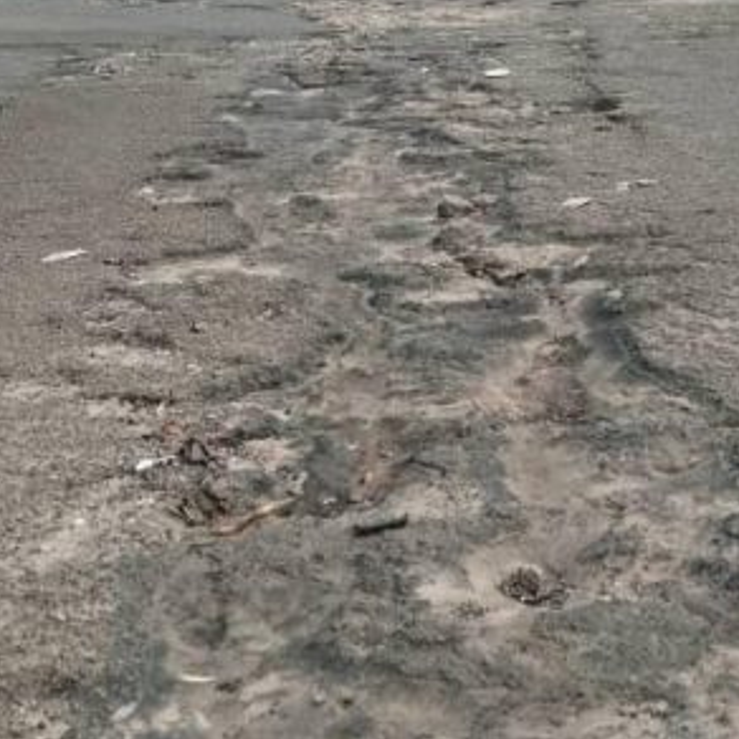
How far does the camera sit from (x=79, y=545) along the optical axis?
3497 mm

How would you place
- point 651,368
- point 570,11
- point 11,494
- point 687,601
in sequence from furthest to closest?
1. point 570,11
2. point 651,368
3. point 11,494
4. point 687,601

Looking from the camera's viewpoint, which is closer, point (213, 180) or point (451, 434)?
point (451, 434)

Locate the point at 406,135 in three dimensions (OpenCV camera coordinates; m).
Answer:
(0.19, -1.20, 8.41)

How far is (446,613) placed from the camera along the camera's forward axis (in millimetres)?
3152

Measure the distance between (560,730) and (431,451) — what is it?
1324mm

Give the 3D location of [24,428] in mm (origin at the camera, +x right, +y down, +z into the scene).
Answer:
(-891, 153, 4204)

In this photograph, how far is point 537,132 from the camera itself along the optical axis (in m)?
8.37

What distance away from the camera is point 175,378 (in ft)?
15.0

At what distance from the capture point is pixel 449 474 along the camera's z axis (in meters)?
3.83

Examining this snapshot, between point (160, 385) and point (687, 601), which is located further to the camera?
point (160, 385)

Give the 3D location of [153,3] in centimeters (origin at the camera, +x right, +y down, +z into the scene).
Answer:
(-241, -407, 1807)

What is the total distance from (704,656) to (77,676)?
1.12 meters

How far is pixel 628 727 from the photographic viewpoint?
2.72 metres

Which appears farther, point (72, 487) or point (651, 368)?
point (651, 368)

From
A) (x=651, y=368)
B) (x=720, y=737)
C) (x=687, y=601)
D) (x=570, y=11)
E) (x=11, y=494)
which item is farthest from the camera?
(x=570, y=11)

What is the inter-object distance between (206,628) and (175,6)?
1519 cm

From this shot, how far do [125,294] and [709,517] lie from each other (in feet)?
8.22

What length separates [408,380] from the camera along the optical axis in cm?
450

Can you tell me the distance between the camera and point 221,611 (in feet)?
10.5

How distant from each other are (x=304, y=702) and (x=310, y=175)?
4.76 meters

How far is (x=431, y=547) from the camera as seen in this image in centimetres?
343

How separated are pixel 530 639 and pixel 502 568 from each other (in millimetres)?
321
